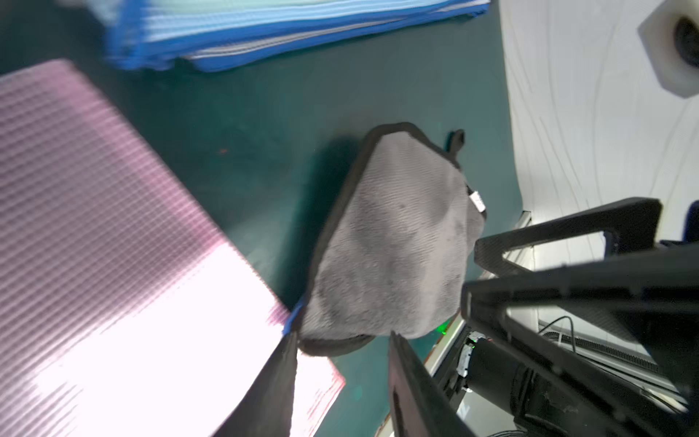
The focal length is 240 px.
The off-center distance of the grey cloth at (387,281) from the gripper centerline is three centimetres to the right.
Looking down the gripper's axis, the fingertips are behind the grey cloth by seven centimetres.
